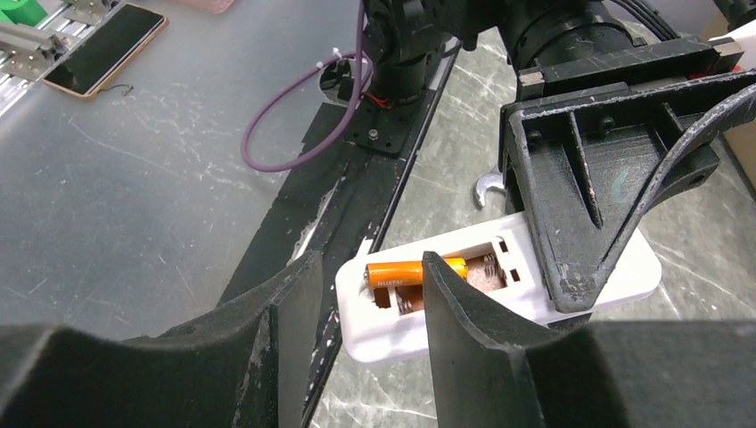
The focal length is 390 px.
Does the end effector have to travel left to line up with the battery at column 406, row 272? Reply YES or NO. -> NO
